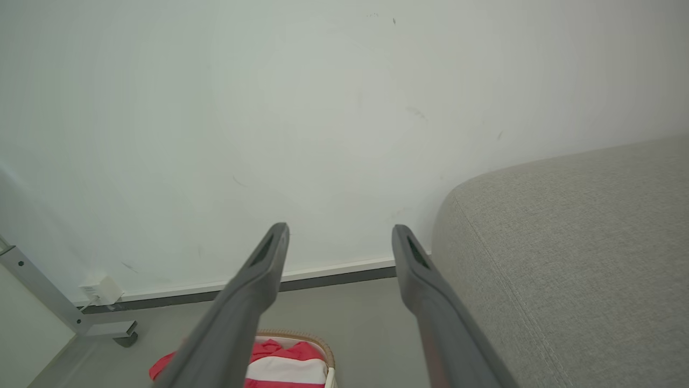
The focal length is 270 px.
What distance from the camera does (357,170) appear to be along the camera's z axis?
0.594m

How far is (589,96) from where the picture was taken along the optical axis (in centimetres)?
48.2

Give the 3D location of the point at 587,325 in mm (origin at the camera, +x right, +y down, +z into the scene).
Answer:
(197, 89, 198)

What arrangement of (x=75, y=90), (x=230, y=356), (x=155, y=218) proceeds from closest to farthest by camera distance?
1. (x=230, y=356)
2. (x=75, y=90)
3. (x=155, y=218)

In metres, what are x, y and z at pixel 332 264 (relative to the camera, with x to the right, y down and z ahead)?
(-0.030, 0.143, 0.747)

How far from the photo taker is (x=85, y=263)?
2.661ft

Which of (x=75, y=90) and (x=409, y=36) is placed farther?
(x=75, y=90)

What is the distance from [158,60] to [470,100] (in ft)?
2.028

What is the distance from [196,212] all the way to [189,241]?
0.111m

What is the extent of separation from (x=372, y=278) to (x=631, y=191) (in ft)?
1.904

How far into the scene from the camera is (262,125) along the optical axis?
0.554 metres

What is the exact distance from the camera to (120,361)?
2.359 ft

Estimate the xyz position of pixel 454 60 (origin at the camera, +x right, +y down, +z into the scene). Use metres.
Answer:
(0.206, -0.283, 0.470)

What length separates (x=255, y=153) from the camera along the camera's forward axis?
1.929 feet

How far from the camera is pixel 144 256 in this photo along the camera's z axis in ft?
2.544

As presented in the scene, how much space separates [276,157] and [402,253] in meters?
0.546

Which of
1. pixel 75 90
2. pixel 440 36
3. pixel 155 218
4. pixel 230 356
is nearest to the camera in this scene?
pixel 230 356

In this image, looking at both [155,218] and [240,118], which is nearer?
[240,118]

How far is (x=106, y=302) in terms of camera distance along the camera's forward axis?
827 mm

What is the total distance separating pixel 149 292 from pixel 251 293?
40.18 inches

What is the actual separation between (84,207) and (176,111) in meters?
0.438

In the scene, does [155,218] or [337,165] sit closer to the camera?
[337,165]

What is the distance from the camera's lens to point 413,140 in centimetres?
55.2
